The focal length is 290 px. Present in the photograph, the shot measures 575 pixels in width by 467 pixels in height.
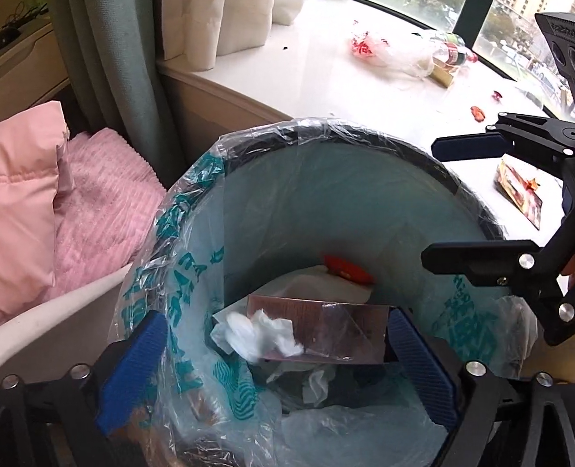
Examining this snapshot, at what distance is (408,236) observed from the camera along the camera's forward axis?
10.05 inches

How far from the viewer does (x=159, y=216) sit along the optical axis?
0.467 ft

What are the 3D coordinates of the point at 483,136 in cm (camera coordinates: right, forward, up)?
(12.9, 14.7, 6.3)

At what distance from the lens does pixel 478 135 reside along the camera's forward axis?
149mm

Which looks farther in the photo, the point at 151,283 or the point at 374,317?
the point at 374,317

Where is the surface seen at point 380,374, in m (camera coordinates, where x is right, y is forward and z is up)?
(0.098, 0.259, -0.146)

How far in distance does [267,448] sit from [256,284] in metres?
0.22

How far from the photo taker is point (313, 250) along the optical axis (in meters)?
0.33

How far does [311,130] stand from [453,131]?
0.35 metres

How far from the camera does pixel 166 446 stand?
87 mm

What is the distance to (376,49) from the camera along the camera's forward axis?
17.06 inches

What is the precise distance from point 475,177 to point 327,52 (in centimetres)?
36.1

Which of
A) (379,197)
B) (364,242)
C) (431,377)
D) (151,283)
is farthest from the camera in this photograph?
(364,242)

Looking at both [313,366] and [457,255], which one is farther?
[313,366]

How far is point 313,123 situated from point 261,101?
0.21m

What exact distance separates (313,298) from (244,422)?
0.574 feet

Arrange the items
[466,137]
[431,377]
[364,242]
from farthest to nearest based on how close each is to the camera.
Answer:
1. [364,242]
2. [466,137]
3. [431,377]

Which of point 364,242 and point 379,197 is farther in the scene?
point 364,242

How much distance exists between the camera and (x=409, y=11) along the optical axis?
0.69 meters

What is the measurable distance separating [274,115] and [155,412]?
363mm

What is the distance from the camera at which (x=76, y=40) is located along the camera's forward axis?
254 millimetres

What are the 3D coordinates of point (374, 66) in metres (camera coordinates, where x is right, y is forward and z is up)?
(0.174, 0.469, 0.326)

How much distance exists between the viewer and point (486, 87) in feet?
1.80
